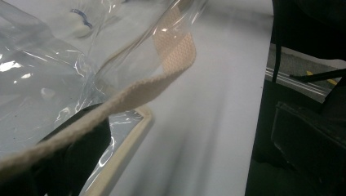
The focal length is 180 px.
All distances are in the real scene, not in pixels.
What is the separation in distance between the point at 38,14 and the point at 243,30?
0.34 metres

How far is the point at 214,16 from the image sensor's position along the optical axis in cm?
34.1

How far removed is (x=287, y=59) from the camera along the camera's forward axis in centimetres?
137.6

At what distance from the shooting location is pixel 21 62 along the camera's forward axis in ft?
0.68

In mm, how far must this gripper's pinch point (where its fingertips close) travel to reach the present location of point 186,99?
95

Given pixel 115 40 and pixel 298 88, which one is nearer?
pixel 115 40

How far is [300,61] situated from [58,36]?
1640mm

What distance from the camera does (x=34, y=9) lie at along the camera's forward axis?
27.8cm

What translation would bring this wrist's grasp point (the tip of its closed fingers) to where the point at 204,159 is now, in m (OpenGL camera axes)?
(0.020, -0.051, -0.054)

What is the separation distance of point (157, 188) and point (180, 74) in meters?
0.13

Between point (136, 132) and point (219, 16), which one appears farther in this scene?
point (219, 16)

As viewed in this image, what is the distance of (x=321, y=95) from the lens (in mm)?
1174

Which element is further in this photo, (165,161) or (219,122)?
(219,122)

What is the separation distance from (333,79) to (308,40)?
37.3 centimetres

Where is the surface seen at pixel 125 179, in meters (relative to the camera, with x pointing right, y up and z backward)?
(-0.040, -0.067, -0.147)

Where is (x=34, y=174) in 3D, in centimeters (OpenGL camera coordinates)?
(-3.9, -2.2, -5.0)

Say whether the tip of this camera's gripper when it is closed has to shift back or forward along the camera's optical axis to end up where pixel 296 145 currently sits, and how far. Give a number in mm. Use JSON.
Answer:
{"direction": "back", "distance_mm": 42}

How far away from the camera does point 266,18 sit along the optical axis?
0.36m

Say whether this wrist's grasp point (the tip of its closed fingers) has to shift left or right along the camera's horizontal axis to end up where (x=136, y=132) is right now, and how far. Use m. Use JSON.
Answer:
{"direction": "left", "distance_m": 0.044}

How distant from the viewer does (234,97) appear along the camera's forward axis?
0.719 ft

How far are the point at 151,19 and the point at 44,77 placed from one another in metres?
0.19

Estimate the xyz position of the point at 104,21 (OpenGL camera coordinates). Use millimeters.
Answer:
(-110, 122, -282)

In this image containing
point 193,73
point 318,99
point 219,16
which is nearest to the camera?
point 193,73

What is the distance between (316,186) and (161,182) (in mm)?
114

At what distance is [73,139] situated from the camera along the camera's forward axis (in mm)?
63

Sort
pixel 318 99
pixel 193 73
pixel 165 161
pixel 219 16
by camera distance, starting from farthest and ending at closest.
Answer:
pixel 318 99, pixel 219 16, pixel 193 73, pixel 165 161

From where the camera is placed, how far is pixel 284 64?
4.369 ft
